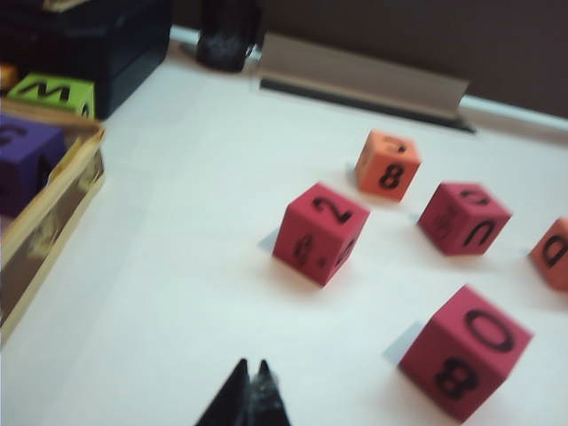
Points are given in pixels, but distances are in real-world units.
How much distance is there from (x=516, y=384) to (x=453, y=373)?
0.251 ft

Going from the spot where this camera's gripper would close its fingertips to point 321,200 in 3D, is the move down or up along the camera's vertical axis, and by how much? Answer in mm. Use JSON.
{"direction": "up", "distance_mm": 49}

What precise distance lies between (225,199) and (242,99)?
23.4cm

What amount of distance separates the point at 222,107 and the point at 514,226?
0.379 metres

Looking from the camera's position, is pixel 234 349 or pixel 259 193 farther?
pixel 259 193

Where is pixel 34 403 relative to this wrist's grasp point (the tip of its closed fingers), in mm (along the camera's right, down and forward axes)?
(-118, 56, 104)

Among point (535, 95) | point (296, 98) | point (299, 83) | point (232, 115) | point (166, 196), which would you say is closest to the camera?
point (166, 196)

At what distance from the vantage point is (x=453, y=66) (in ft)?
2.349

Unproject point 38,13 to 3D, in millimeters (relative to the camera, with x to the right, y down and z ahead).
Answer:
(-223, -177, 355)

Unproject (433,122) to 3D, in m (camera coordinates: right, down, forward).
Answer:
(0.238, -0.154, 0.677)

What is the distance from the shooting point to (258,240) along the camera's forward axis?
335 millimetres

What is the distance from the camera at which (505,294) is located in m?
0.363

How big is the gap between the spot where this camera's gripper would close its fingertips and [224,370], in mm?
156

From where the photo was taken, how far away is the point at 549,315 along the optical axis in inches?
13.93

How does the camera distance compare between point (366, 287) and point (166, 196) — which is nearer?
point (366, 287)

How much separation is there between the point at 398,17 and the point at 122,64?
0.454 m

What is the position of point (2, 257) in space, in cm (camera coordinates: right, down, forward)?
(-14.7, 2.2, 20.5)

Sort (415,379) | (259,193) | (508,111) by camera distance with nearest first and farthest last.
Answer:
(415,379)
(259,193)
(508,111)

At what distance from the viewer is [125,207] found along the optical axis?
1.068 ft

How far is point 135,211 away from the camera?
0.325 meters

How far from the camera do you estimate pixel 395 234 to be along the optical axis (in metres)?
0.392

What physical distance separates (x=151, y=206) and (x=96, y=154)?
0.186ft

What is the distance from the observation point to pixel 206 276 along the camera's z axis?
290mm

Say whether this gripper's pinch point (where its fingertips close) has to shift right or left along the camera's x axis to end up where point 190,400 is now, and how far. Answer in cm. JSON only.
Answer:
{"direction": "left", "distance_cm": 4.6}

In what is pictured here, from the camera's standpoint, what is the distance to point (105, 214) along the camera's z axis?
1.028ft

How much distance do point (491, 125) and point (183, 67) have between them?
545 millimetres
